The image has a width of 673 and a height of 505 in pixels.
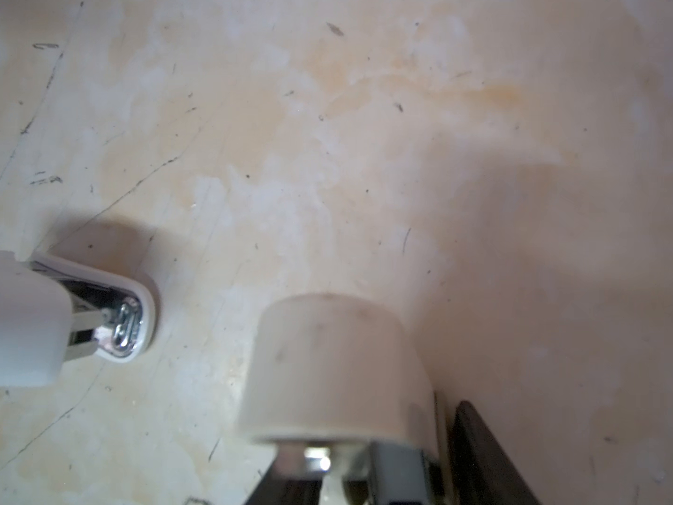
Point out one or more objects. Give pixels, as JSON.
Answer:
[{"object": "grey metal channel", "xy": [403, 493]}, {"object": "small white stapler", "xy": [333, 377]}]

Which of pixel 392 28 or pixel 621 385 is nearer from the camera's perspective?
pixel 621 385

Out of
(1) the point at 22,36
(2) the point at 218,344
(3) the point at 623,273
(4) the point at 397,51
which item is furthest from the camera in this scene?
(1) the point at 22,36

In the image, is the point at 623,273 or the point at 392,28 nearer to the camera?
the point at 623,273

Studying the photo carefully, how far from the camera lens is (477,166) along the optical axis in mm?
91

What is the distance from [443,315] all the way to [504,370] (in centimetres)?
2.3

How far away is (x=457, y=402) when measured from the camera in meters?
0.094

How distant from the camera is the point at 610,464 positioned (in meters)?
0.080

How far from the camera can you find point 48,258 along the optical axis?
142 millimetres

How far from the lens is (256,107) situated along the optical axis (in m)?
0.117

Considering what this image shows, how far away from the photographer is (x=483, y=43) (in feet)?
0.296

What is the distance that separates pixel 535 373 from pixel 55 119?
20.0 centimetres

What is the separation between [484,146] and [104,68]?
14.8 centimetres

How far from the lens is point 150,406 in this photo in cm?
13.2

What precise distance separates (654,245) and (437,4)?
0.094 m

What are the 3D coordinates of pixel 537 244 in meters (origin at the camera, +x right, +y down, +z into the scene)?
(0.060, -0.002, 0.086)

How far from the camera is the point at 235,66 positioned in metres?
0.119

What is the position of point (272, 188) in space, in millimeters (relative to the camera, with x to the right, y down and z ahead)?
(-21, -21, 115)
